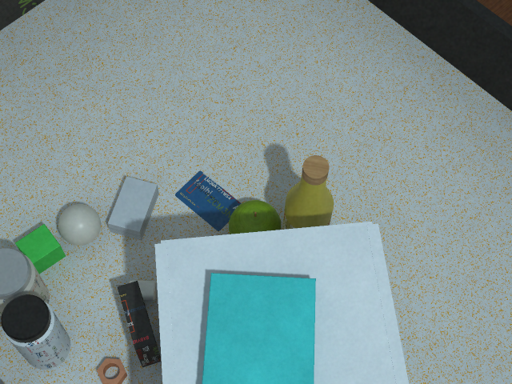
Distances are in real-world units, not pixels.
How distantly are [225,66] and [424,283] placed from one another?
0.451 metres

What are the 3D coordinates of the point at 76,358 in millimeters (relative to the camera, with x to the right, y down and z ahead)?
(-233, 215, 1057)

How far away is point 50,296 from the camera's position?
1094mm

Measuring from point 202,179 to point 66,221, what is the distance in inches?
8.08

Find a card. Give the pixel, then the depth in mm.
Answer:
(208,200), 1162 mm

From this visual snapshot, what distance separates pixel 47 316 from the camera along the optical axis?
0.947 m

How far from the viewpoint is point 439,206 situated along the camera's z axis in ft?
3.823

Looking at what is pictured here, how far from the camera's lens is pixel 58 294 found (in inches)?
43.13

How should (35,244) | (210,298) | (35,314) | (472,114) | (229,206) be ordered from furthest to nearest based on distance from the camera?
(472,114) → (229,206) → (35,244) → (35,314) → (210,298)

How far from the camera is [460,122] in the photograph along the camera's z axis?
1.229 metres

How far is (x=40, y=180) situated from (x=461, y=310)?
24.23 inches

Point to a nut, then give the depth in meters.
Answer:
(106,366), 1.042 meters

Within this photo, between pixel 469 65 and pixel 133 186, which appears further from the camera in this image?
pixel 469 65

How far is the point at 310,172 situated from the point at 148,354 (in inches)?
12.12

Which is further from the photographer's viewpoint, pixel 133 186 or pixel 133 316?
pixel 133 186

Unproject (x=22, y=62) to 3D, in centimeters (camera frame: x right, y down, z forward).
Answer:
(-36.1, -20.0, 126.3)

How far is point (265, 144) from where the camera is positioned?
1.206 metres

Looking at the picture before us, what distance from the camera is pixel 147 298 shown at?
1082mm

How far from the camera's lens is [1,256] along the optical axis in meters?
0.999
